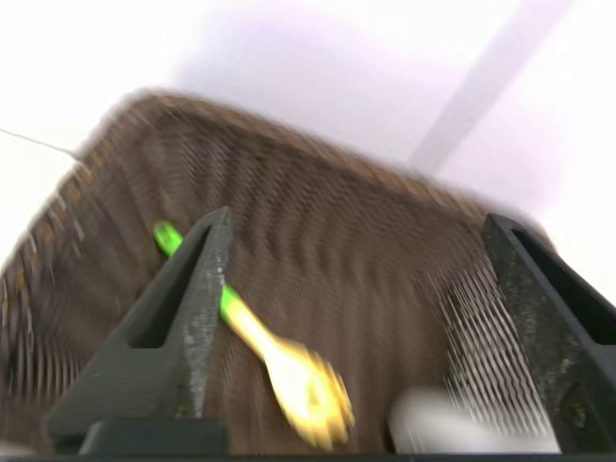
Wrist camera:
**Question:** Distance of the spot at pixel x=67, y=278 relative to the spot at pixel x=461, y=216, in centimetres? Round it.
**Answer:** approx. 24 cm

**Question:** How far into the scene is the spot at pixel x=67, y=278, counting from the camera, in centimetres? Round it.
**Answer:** approx. 21 cm

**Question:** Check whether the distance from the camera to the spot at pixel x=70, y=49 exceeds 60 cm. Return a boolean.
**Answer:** false

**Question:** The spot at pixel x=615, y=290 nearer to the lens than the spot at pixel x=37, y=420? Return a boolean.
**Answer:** false

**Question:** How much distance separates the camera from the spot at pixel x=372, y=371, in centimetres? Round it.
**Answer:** approx. 30 cm

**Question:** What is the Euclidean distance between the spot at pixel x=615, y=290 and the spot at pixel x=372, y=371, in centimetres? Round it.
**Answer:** approx. 23 cm

